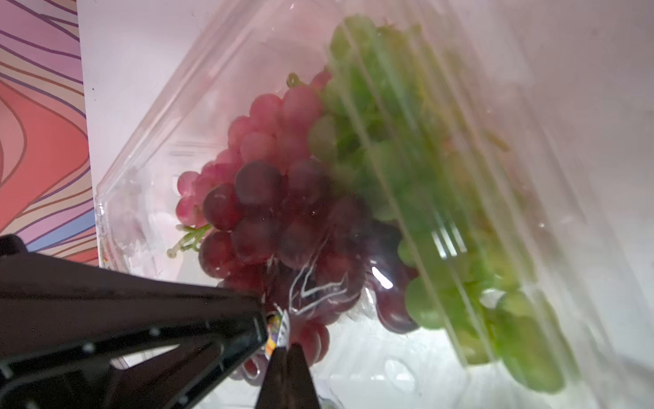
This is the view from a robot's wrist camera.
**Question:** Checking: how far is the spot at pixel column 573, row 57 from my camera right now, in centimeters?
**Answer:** 11.3

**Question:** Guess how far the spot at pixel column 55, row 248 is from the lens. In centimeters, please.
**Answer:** 42.4

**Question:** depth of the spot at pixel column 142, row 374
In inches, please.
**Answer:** 3.9

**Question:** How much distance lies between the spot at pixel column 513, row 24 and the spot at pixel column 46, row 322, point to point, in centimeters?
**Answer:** 17.4

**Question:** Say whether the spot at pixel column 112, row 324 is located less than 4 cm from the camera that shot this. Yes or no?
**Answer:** No.

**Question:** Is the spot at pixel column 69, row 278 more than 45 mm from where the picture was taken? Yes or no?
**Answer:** Yes.

